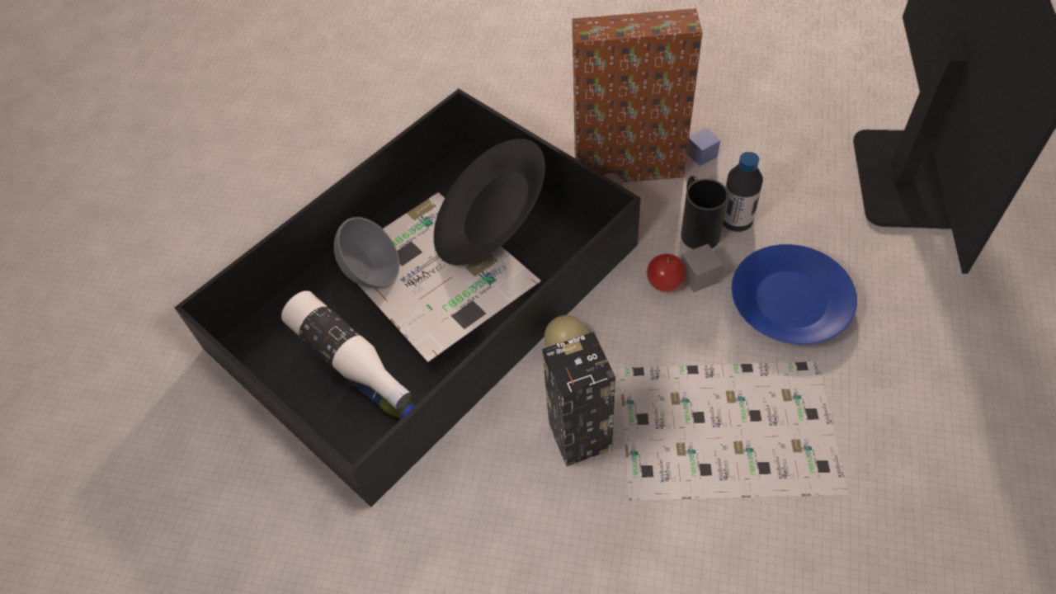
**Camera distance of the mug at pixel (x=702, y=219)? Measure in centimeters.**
137

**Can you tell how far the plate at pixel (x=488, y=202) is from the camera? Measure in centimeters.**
141

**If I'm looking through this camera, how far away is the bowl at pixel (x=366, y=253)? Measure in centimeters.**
140

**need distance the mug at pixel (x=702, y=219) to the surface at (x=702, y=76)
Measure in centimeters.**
43

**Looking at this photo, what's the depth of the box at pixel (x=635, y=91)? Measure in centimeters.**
135

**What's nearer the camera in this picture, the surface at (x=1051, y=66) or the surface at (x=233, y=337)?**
surface at (x=1051, y=66)

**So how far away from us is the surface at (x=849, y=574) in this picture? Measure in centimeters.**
112

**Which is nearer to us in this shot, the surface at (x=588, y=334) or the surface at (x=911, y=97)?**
surface at (x=588, y=334)

